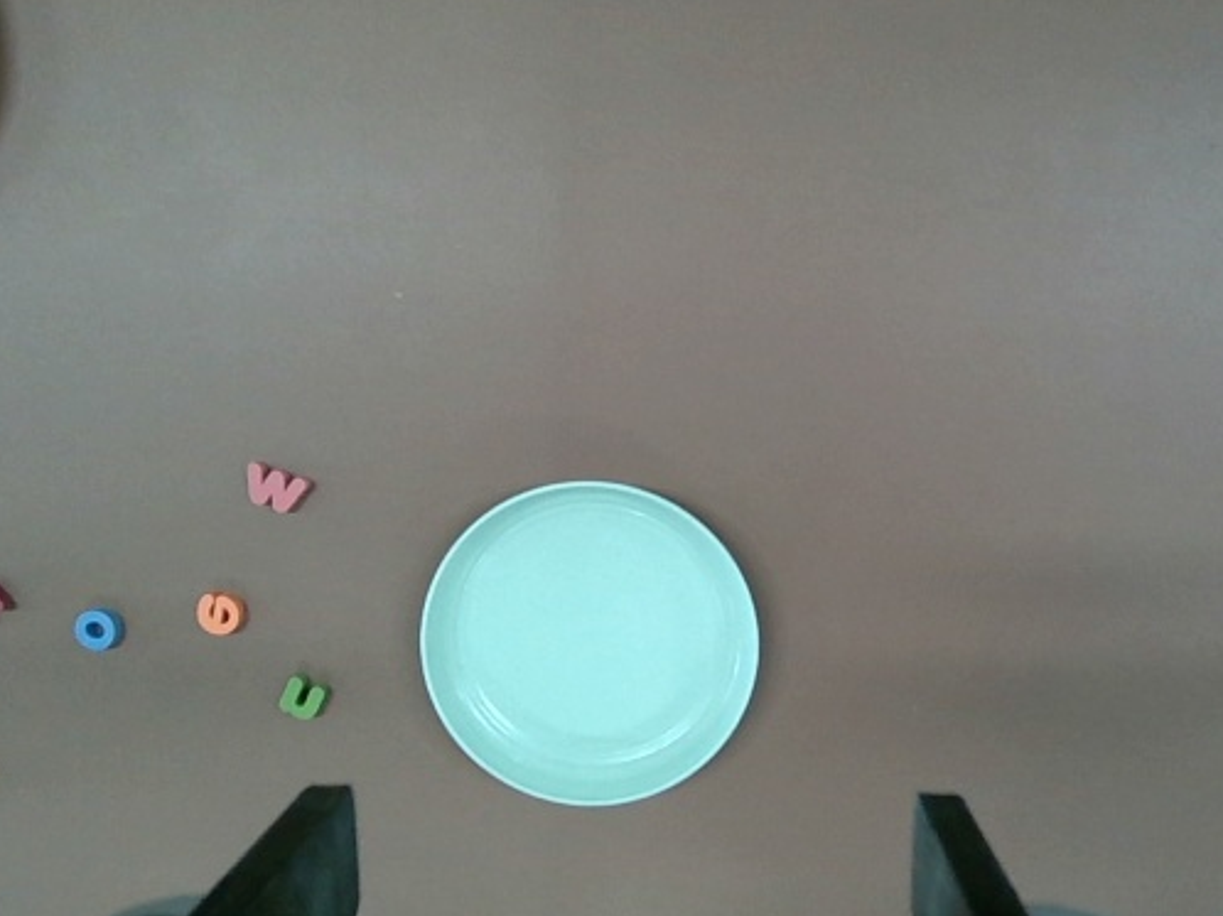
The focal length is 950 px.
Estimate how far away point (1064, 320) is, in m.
0.56
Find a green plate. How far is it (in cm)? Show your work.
Position in the image: (590, 644)
Endpoints: (471, 525), (709, 763)
Size in the image = √((709 − 471)² + (763 − 525)²) = 337 px
True size ≈ 20.0 cm
Depth = focal length × true size / size in the image = 950 × 20.0 / 337 = 56.4 cm
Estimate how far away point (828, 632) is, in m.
0.58
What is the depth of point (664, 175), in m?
0.55
